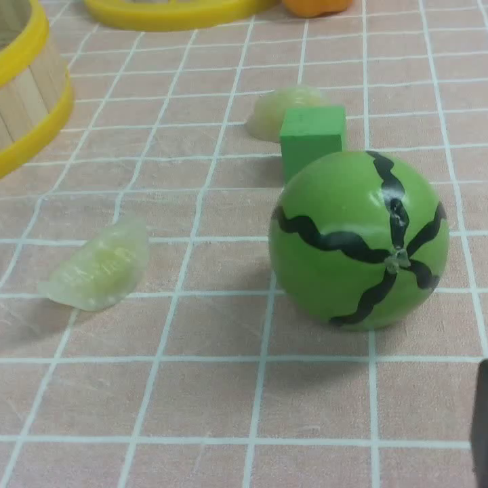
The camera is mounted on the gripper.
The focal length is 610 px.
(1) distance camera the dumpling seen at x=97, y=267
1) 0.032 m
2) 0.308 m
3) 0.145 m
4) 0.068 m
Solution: 2
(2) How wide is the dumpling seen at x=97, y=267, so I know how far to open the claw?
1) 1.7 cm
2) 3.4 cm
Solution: 2
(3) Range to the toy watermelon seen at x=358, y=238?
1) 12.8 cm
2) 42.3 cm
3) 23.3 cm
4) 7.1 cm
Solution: 3
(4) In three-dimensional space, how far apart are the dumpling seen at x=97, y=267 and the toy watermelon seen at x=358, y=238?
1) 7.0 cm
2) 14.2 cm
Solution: 2
